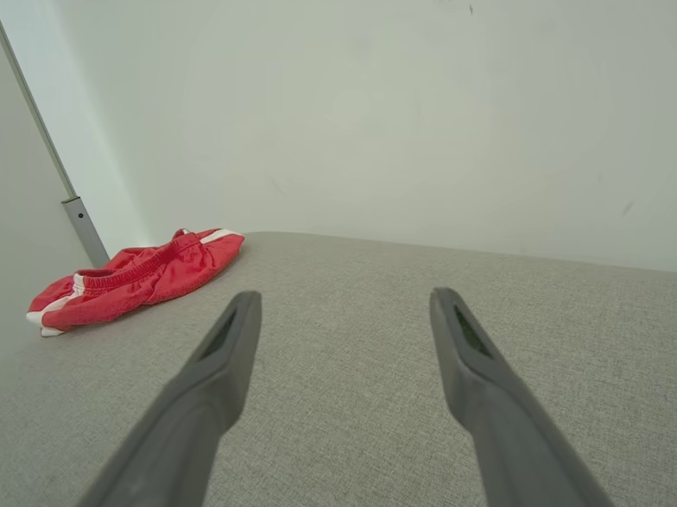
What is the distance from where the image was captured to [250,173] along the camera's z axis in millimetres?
849

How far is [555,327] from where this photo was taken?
0.980 ft

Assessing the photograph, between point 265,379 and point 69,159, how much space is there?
107.2 centimetres

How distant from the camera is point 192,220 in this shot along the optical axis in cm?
103.7

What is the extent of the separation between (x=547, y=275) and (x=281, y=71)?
540 millimetres

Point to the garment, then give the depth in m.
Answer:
(136, 276), 0.480 m

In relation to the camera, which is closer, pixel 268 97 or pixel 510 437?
pixel 510 437

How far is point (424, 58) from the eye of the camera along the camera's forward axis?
55.9 cm

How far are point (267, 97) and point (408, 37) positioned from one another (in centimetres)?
28.3

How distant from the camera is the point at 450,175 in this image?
604 mm

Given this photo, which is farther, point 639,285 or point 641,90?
point 641,90

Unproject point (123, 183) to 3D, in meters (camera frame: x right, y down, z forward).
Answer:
(-0.576, -0.187, 1.158)

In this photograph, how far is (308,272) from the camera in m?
0.457

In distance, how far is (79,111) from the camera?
1102 millimetres

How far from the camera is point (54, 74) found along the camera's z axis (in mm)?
1053

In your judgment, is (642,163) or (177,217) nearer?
(642,163)

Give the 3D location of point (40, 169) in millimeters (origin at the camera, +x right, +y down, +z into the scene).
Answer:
(-726, -204, 1051)

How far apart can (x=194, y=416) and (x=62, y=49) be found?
1.289 m
